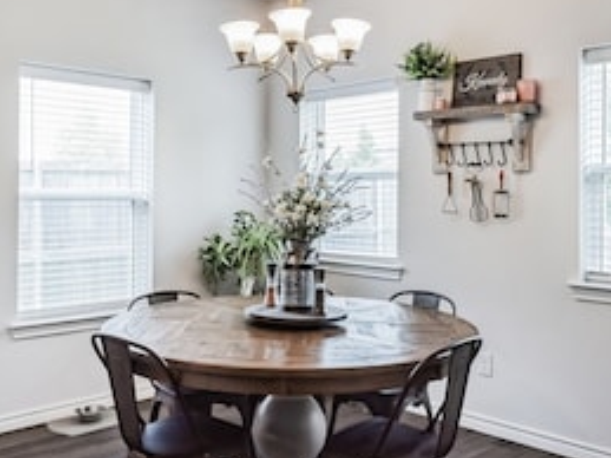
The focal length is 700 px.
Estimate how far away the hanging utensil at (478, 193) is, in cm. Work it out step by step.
Edges: (474, 170), (479, 223)
Actual size: about 30.4 cm
Size in the image = sqrt((479 - 474)^2 + (223 - 170)^2) = 53 px
Distance from the camera = focal length * actual size / size in the image = 700 * 30.4 / 53 = 401.5 cm
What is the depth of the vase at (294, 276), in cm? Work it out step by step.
Edges: (301, 239), (293, 311)
Actual size: about 31.7 cm
Size in the image = sqrt((301 - 293)^2 + (311 - 239)^2) = 72 px
Distance from the camera = focal length * actual size / size in the image = 700 * 31.7 / 72 = 308.2 cm
